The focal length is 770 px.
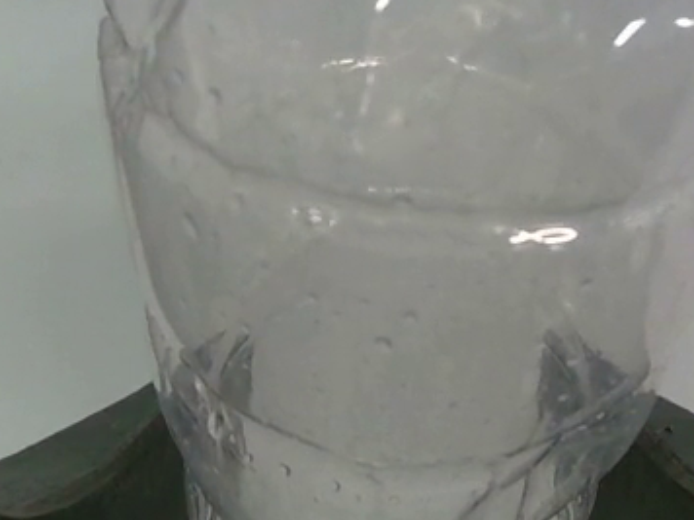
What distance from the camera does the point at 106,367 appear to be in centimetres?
24.6

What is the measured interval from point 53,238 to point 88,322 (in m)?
0.029

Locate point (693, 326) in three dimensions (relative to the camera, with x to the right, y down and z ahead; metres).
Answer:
(0.178, 0.034, 0.379)

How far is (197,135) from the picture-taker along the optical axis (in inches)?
9.22

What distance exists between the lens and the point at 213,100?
23.5 centimetres

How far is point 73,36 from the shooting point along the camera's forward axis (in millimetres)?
268

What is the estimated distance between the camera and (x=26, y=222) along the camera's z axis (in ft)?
0.808

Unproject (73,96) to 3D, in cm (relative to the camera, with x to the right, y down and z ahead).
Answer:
(-9.2, -5.5, 26.2)

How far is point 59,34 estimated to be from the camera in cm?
26.6

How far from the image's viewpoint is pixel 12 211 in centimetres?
24.5

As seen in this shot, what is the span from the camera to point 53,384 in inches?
9.36

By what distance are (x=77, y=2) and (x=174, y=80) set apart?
2.60 inches

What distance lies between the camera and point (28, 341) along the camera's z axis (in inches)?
9.35

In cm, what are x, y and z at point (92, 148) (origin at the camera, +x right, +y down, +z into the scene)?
(-8.5, -3.7, 26.1)

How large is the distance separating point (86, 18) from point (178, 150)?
0.246 feet
